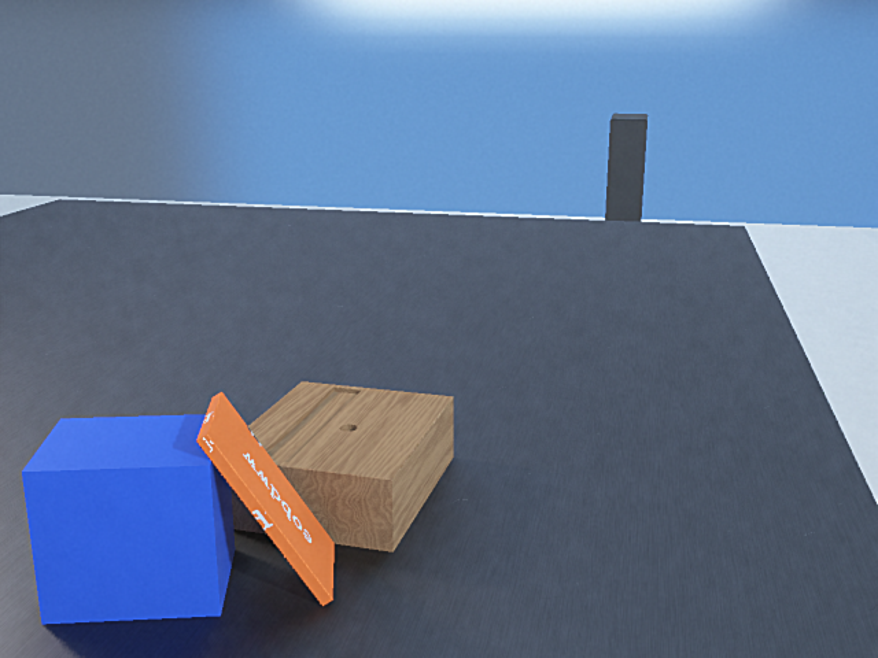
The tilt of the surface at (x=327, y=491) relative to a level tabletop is 90°.
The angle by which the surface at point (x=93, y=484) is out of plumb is 0°.
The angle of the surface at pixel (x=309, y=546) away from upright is 31°.
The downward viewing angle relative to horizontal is 17°.
